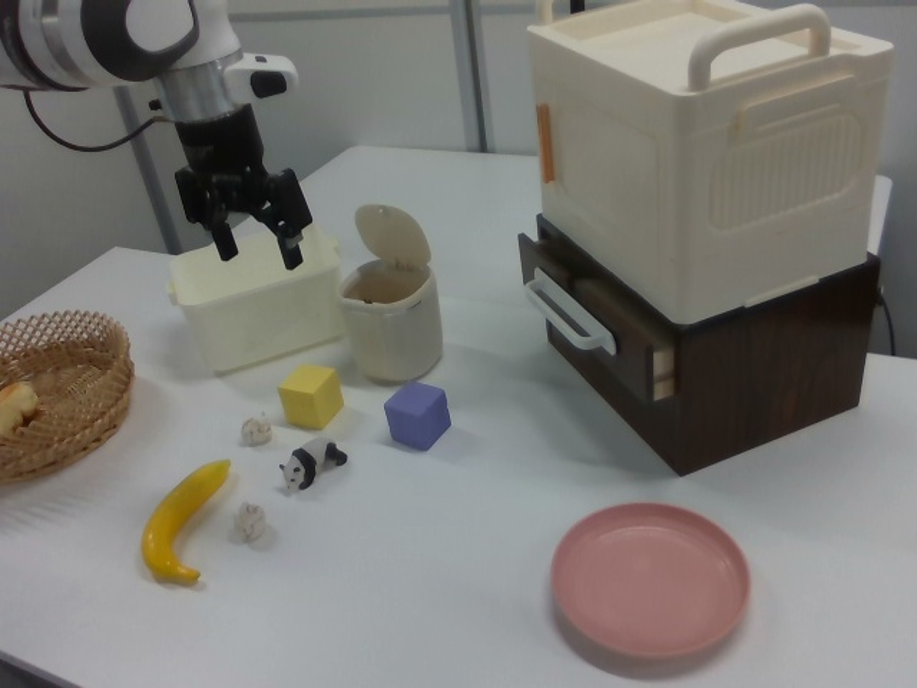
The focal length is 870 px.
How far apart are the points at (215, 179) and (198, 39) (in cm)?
15.1
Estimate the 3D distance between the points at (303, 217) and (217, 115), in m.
0.125
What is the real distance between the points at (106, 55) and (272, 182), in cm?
19.4
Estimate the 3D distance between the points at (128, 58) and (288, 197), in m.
0.201
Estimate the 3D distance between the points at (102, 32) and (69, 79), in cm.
7.0
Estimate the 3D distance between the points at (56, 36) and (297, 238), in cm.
28.6
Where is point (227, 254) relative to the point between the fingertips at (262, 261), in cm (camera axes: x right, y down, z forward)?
-4.2, -0.9, 1.4
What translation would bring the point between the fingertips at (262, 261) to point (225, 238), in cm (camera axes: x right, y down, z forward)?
-4.2, -2.6, 0.9
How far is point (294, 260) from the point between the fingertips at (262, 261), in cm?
5.5
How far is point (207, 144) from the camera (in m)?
0.820
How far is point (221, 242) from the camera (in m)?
0.932
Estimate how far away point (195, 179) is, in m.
0.901
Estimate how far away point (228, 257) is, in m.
0.944
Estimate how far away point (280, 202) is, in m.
0.846
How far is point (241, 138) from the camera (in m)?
0.830
